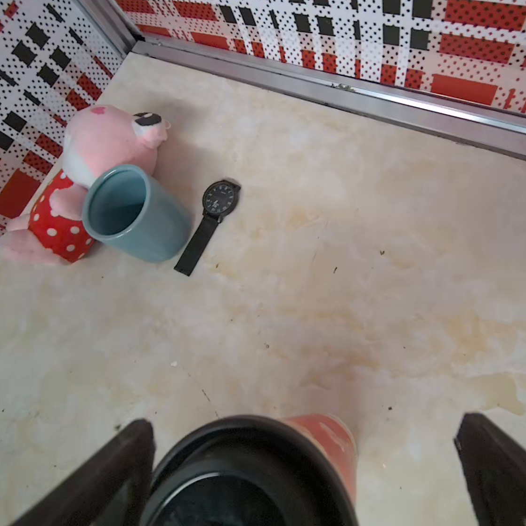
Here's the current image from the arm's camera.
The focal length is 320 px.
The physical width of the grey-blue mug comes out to 71mm.
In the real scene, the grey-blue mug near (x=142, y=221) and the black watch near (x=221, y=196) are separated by 94mm, point to point.
